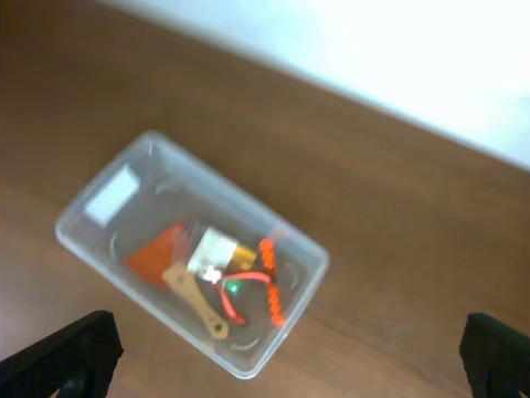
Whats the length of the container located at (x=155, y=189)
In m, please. I'd guess 0.338 metres.
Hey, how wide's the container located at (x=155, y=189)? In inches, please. The container located at (x=155, y=189): about 8.6 inches.
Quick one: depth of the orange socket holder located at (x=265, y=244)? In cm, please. 54.2 centimetres.
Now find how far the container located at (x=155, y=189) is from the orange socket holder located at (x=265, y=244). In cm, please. About 20.1 centimetres, straight-line.
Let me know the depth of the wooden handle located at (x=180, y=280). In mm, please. I'd say 521 millimetres.
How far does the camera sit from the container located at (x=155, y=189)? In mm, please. It's about 576 millimetres away.
